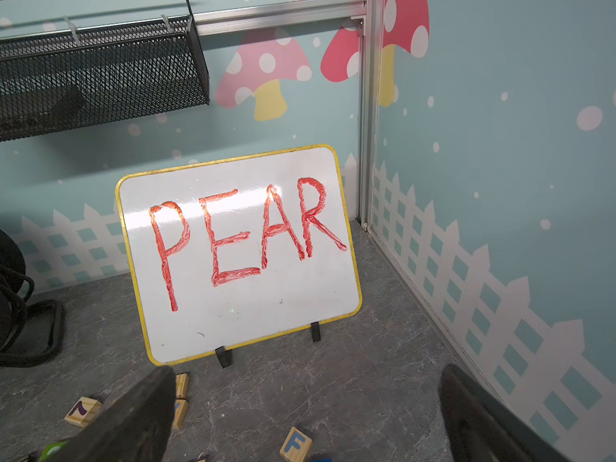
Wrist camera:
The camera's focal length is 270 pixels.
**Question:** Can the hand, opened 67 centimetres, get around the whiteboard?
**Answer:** Yes.

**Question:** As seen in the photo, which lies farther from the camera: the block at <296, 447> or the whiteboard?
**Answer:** The whiteboard.

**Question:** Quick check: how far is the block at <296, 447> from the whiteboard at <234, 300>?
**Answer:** 20.8 centimetres.

